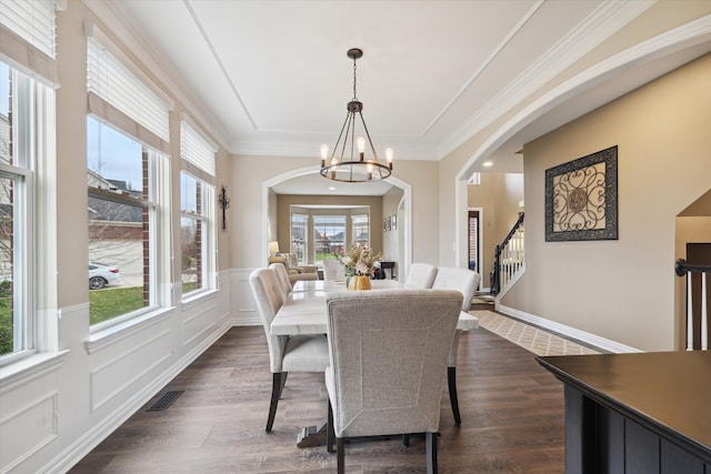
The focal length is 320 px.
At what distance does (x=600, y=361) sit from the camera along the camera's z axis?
91 cm

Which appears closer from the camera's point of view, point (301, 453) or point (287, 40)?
point (301, 453)

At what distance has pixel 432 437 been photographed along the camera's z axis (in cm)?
149

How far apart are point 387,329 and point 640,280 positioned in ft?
11.3

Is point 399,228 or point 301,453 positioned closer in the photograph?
point 301,453

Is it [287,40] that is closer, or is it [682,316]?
[287,40]

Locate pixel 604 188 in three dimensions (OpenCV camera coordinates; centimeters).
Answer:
(285, -56, 369)

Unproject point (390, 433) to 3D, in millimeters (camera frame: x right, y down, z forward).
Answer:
(152, 852, 1401)

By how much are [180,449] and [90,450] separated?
505mm

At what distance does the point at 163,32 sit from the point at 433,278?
2930 mm

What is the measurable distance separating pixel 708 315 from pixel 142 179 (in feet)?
16.9

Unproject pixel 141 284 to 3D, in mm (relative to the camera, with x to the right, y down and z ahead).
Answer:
(-1775, 396, 2684)

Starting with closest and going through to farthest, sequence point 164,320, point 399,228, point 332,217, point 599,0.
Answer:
point 599,0 → point 164,320 → point 399,228 → point 332,217

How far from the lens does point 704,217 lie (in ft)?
9.98

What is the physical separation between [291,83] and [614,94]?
3.40 meters

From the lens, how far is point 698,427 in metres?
0.58

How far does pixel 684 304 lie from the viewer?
2.98 meters

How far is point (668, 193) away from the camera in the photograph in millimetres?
3090

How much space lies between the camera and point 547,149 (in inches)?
181

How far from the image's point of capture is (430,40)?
2.51 m

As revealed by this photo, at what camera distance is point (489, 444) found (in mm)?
1900

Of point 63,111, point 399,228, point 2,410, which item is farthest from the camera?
point 399,228

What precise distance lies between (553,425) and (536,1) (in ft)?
9.01
